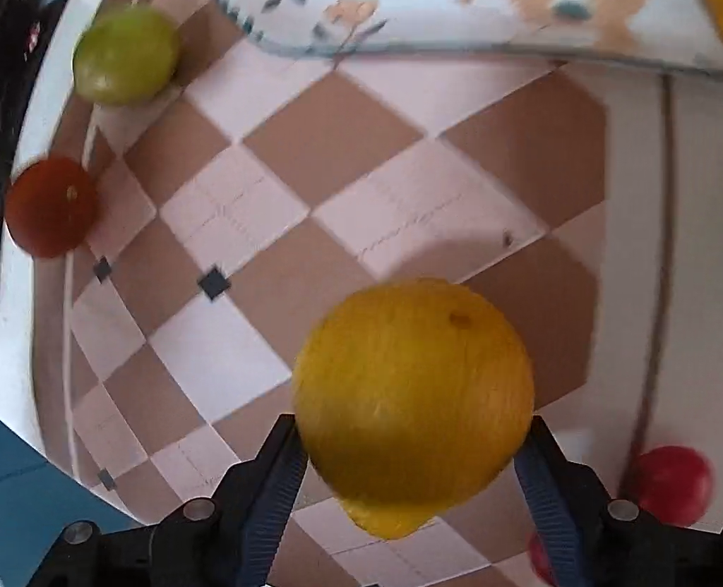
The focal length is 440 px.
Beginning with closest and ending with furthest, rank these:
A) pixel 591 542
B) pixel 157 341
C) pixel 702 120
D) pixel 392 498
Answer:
pixel 591 542
pixel 392 498
pixel 702 120
pixel 157 341

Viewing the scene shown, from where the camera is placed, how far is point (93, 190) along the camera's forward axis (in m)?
0.195

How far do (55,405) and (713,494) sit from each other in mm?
350

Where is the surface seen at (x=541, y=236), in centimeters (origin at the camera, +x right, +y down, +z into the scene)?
(5.7, -1.9, 13.0)

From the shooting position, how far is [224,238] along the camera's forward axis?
6.82 inches

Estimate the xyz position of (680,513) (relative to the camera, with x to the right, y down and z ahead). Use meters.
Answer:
(0.092, 0.065, 0.090)

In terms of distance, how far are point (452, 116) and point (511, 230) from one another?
45 millimetres

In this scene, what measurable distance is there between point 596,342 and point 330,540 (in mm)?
126

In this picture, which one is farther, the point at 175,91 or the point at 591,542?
the point at 175,91

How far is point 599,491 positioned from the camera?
70mm

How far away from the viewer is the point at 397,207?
0.147 meters

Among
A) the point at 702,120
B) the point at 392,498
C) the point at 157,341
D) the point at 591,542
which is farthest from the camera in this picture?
the point at 157,341

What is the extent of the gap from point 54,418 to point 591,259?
314mm

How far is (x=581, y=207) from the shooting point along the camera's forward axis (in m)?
0.125

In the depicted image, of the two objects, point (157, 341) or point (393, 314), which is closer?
point (393, 314)

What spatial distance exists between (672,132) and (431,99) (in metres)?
0.086

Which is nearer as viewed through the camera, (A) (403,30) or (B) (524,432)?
(B) (524,432)

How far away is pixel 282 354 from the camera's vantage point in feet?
0.533

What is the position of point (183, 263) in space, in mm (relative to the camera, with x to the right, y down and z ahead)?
(-79, -14, 181)

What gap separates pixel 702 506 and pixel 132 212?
0.264 meters

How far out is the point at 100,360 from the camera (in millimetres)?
206

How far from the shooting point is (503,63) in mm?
133

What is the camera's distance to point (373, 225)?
0.492ft
